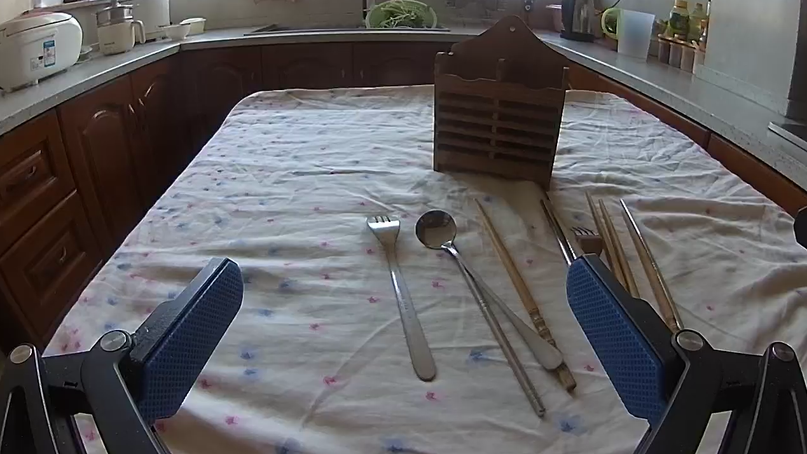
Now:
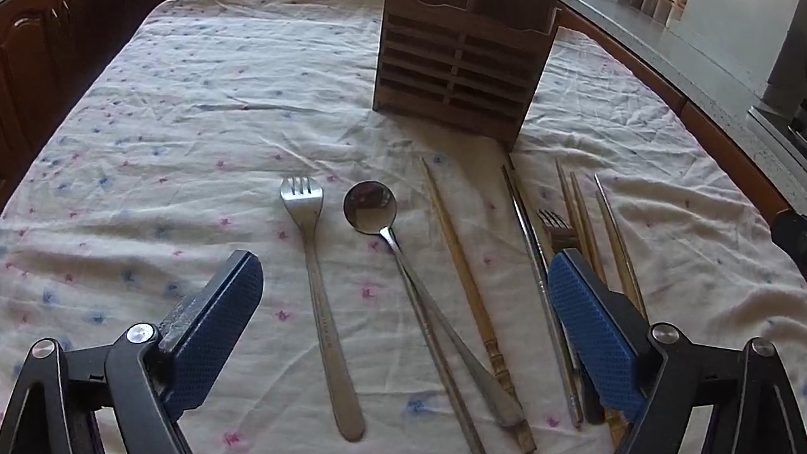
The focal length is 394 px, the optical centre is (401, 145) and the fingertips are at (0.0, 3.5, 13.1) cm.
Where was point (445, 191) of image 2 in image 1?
[494, 219]
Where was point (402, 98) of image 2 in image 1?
[456, 158]
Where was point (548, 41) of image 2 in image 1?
[563, 95]
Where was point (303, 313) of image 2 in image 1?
[388, 298]
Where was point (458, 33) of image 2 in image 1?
[493, 99]
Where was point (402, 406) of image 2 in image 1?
[466, 356]
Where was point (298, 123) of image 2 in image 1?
[376, 181]
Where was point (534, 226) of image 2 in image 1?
[568, 239]
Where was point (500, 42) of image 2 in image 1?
[526, 102]
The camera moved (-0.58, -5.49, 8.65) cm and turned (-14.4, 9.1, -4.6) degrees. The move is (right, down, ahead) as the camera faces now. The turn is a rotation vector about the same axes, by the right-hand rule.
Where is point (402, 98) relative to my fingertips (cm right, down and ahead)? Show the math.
Match in image 1: (456, 158)
Lens distortion: small
Corrected for the turn = (456, 158) rotated by (14.4, -9.1, 4.6) degrees = (396, 60)
Disparity in y = 60 − 98 = -38 px
Pixels from centre = 60 − 145 = -85 px
Depth = (focal length × move down − pixels from centre × move ahead) ÷ disparity = (394 × (-5.49) − (-85) × 8.65) ÷ (-38) = (-2163.06 − (-735.25)) ÷ (-38) = -1427.81 ÷ (-38) = 37.6 cm
Right of the camera = (x − centre x) × depth ÷ focal length = (402 − 401) × 37.6 ÷ 394 = 0.1 cm
Down from the camera = (y − centre y) × depth ÷ focal length = (98 − 145) × 37.6 ÷ 394 = -4.5 cm
From the fingertips = (right, down, depth) − fingertips = (0.1, -4.5, 37.6) − (0.0, 3.5, 13.1) = (0.1, -8.0, 24.5) cm
Would the fingertips close on that exact spot? no
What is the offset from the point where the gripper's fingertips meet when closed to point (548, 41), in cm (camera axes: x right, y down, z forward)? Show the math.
Match in image 1: (563, 95)
Lens distortion: small
Corrected for the turn = (563, 95) rotated by (14.4, -9.1, 4.6) degrees = (508, 6)
Disparity in x = 508 − 548 = -40 px
Pixels from centre = 508 − 401 = 107 px
Depth = (focal length × move right − pixels from centre × move ahead) ÷ disparity = (394 × (-0.58) − 107 × 8.65) ÷ (-40) = (-228.52 − 925.55) ÷ (-40) = -1154.07 ÷ (-40) = 28.9 cm
Right of the camera ≈ 11.7 cm
Down from the camera ≈ -8.3 cm
From the fingertips = (right, down, depth) − fingertips = (11.7, -8.3, 28.9) − (0.0, 3.5, 13.1) = (11.7, -11.8, 15.8) cm
Would the fingertips close on that exact spot? no
